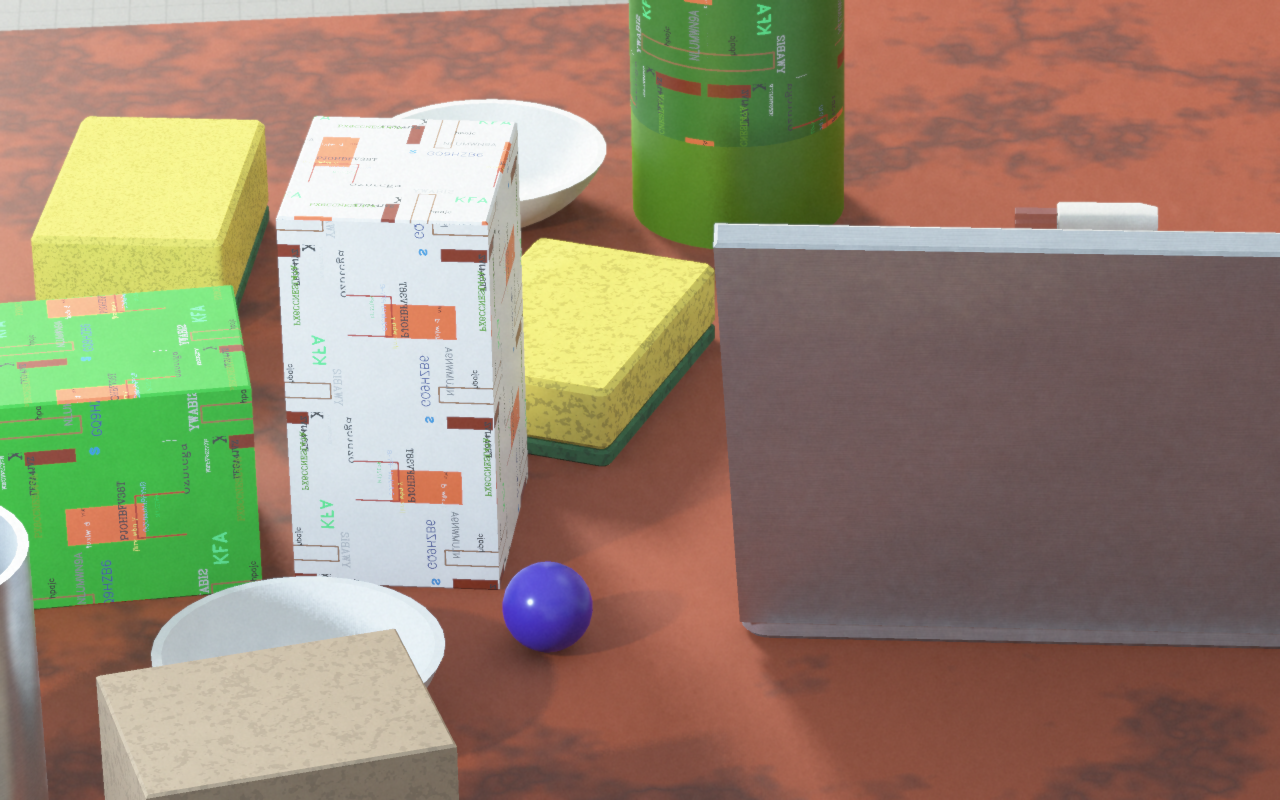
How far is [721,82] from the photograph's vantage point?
1.866m

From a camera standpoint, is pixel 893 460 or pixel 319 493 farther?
pixel 319 493

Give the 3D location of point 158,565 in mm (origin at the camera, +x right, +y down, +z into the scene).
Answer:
(-150, 52, 1675)

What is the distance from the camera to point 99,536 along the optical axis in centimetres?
166.7

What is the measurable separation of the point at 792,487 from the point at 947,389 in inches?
2.83

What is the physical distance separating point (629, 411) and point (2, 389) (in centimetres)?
22.2

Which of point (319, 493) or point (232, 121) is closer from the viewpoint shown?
point (319, 493)

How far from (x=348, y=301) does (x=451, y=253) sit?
0.037 metres

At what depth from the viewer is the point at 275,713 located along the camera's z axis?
4.878 ft

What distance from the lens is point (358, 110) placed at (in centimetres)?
200.7

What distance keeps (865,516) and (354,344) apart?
0.172 metres

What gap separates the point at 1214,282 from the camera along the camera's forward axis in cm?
147.5

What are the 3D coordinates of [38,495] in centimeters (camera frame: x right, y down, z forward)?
(-18.5, 2.9, 165.7)

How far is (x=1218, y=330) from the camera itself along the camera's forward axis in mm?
1495

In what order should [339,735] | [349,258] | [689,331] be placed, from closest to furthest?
[339,735], [349,258], [689,331]

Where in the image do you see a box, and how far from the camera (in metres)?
[404, 350], 1.646 metres

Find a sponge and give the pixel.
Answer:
(606, 343)

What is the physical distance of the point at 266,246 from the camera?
6.249 feet

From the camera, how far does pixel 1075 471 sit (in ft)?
5.128
